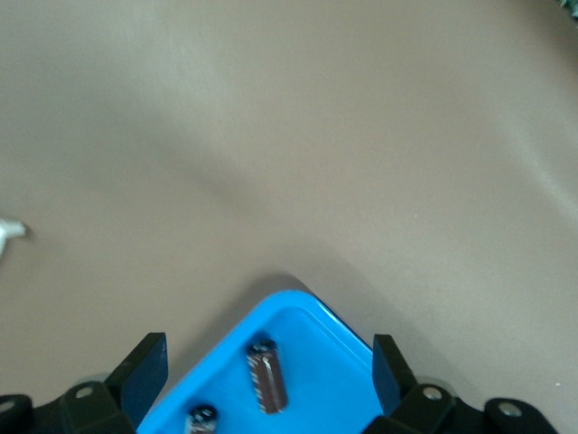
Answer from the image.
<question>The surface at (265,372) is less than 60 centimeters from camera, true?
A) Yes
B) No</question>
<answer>A) Yes</answer>
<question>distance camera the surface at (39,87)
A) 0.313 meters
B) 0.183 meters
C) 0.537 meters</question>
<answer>A) 0.313 meters</answer>
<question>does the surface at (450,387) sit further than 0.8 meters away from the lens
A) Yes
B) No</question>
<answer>B) No</answer>
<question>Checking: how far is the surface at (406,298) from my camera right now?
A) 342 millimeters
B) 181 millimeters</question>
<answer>A) 342 millimeters</answer>
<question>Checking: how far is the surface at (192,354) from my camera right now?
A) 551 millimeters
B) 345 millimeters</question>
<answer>B) 345 millimeters</answer>
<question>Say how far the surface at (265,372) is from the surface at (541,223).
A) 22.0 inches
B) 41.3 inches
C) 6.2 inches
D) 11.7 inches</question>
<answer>D) 11.7 inches</answer>
